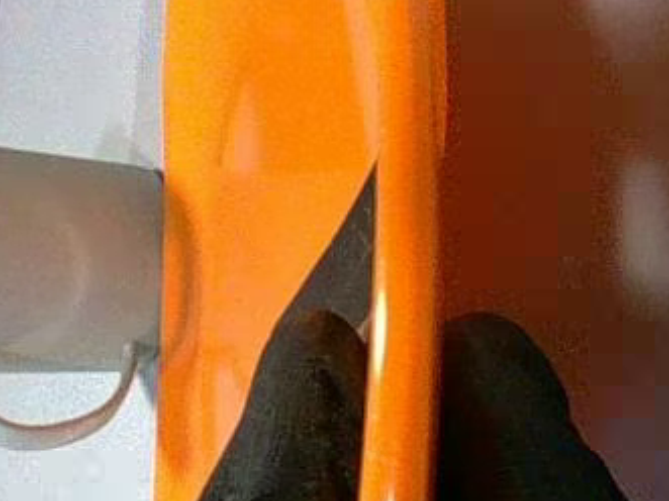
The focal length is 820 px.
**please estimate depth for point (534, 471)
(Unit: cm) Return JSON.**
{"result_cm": 6.3}

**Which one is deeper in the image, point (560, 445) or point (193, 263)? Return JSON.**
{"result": "point (193, 263)"}

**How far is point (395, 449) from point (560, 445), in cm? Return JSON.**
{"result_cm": 1.6}

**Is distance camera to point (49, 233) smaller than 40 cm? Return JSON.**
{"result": true}

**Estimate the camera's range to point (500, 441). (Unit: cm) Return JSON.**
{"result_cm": 6.5}

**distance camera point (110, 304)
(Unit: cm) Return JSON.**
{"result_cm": 26.8}

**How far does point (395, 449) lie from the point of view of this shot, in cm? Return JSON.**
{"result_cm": 5.9}

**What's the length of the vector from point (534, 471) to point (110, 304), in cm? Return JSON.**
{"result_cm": 22.3}

